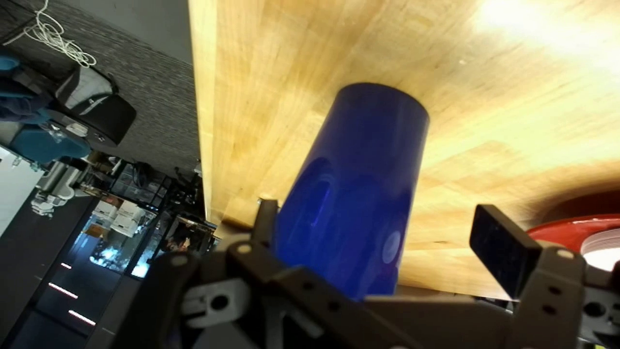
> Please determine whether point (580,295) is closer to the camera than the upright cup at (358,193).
Yep
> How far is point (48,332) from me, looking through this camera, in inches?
The camera is 195.8 inches from point (48,332).
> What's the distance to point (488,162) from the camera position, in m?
The depth is 0.245 metres.
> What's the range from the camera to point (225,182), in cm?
62.6 centimetres, roughly.
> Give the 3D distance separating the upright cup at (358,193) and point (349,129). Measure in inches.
1.6 inches
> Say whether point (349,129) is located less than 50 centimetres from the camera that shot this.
Yep
